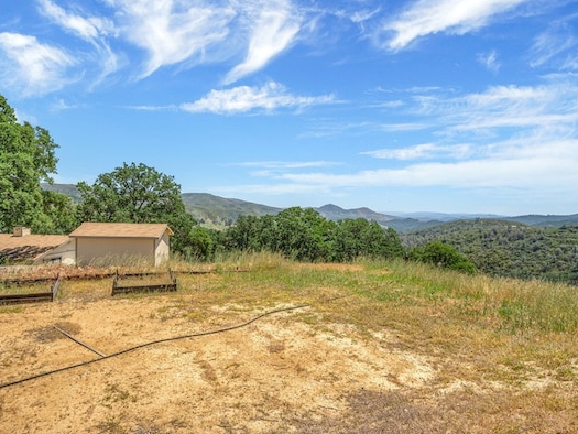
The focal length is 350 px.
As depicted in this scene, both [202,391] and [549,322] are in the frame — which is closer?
[202,391]

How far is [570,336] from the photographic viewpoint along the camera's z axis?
19.2 ft

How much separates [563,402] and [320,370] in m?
2.57

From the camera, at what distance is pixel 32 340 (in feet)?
17.9

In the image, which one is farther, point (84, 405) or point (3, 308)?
point (3, 308)

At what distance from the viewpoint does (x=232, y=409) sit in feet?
11.9

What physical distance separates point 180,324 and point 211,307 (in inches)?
49.9

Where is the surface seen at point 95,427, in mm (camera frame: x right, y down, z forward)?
(-1848, 2011, 3261)

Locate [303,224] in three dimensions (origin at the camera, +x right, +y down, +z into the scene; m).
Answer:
(1.06, 0.56, 26.45)

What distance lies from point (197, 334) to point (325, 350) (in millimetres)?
2171

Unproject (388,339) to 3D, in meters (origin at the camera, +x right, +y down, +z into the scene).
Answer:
(1.66, 2.06, 5.88)

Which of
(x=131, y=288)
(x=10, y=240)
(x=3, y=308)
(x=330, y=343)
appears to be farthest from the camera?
(x=10, y=240)

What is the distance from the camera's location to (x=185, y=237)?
27.1 metres

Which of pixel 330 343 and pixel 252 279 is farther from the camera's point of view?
pixel 252 279

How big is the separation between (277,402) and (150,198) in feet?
85.3

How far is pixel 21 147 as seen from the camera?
1664cm

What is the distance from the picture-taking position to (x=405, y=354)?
5244mm

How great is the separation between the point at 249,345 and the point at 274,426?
2.20 meters

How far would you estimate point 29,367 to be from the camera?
4519mm

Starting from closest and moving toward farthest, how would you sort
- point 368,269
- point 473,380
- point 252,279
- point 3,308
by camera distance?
point 473,380 → point 3,308 → point 252,279 → point 368,269

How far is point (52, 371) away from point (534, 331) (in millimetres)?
7573

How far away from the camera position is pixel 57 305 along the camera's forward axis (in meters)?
7.57

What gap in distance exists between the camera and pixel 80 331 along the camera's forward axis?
5988mm
